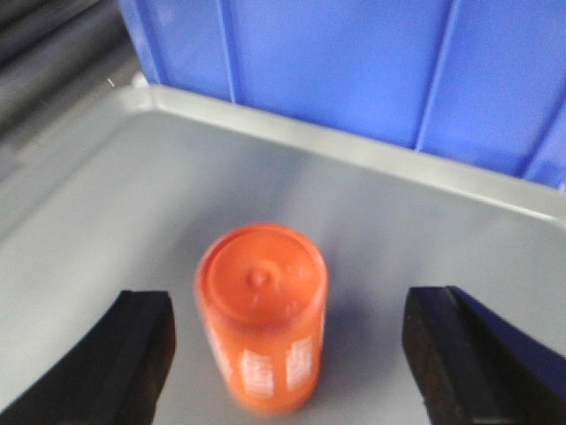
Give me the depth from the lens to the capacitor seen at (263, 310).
~0.149 m
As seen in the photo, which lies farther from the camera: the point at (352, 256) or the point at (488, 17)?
The point at (352, 256)
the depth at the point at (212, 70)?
~0.317 m
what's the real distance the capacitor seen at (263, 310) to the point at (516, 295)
~0.146 m
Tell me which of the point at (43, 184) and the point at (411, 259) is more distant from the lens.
The point at (43, 184)
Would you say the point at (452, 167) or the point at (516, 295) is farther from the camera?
The point at (452, 167)
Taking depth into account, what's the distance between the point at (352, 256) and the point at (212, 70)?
~0.169 m
